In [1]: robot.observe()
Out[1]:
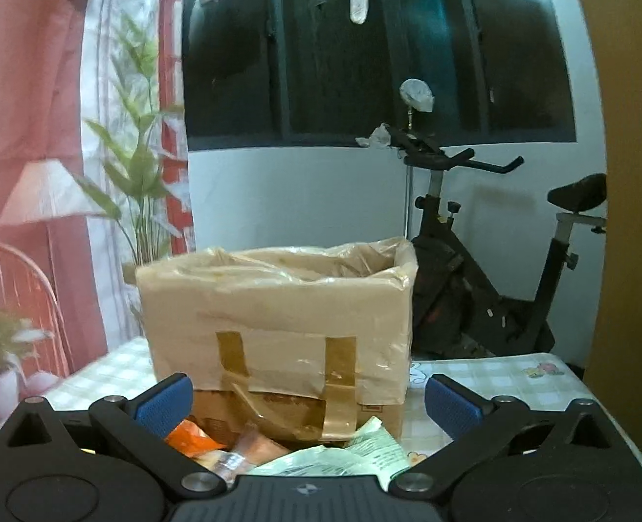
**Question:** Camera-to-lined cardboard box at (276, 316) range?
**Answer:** 33.0 centimetres

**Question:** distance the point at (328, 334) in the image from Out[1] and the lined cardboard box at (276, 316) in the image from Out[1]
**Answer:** 5.1 centimetres

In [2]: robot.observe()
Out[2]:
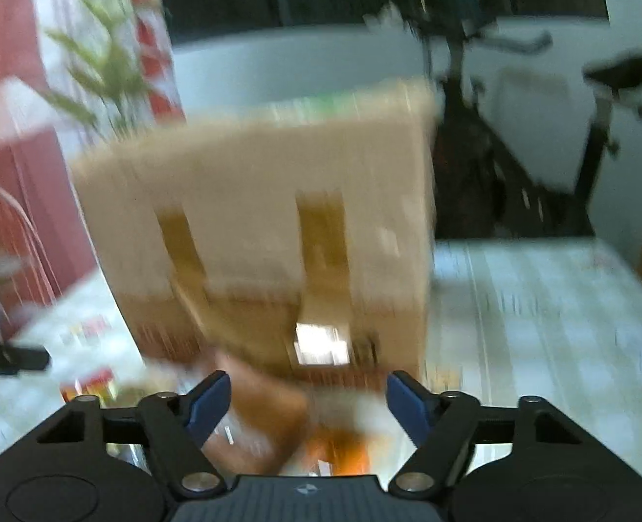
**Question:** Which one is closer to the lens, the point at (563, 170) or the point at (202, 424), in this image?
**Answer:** the point at (202, 424)

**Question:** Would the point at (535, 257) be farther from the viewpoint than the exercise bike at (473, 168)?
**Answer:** no

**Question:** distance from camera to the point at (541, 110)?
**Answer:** 111.4 centimetres

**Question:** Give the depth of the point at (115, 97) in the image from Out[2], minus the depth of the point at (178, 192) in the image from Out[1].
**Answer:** -30.5 centimetres

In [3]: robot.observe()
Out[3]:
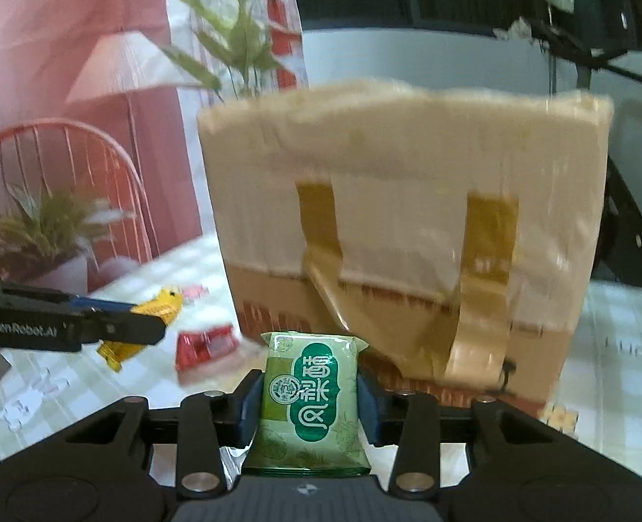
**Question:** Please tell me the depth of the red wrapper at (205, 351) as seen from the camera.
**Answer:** 33.9 centimetres

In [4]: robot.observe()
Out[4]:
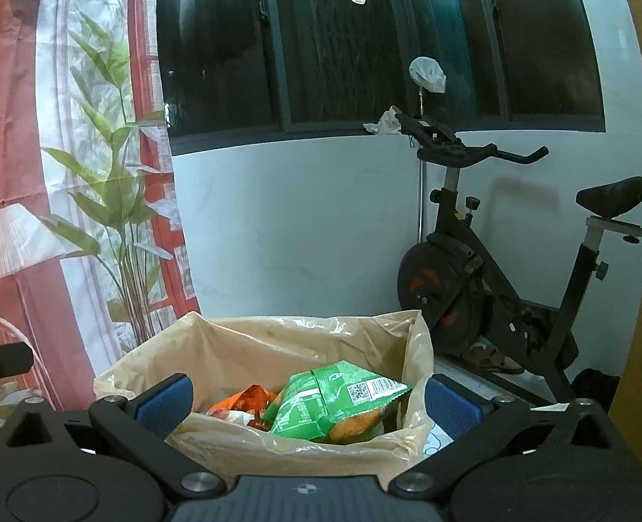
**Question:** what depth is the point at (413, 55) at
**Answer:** 166.8 centimetres

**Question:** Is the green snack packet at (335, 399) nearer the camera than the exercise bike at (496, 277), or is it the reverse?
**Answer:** the green snack packet

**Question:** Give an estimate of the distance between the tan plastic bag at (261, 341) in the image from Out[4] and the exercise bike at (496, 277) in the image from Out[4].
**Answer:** 101.4 centimetres

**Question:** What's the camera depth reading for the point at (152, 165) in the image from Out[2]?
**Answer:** 22.8 centimetres

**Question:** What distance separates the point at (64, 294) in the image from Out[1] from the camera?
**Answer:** 61.1 centimetres

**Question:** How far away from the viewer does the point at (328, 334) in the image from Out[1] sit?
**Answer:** 32.4 centimetres

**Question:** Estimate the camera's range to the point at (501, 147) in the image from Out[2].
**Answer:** 110.3 centimetres

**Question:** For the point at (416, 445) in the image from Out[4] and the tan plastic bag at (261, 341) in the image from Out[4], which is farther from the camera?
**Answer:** the tan plastic bag at (261, 341) in the image from Out[4]

